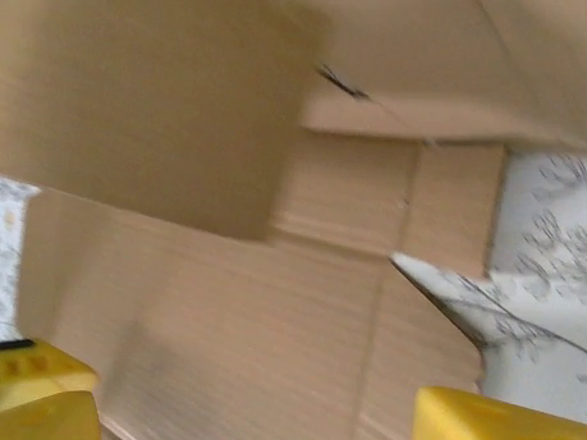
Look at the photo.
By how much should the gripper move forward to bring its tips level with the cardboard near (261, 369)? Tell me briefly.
Close to 0.128 m.
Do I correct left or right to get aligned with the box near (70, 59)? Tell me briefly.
The answer is left.
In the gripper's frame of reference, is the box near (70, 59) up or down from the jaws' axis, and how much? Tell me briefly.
It's 0.061 m up.
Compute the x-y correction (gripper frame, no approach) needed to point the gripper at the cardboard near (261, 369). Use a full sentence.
It's 0.006 m to the right and 0.102 m down in the gripper's frame.
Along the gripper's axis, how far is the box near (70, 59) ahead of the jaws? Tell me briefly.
About 0.015 m.
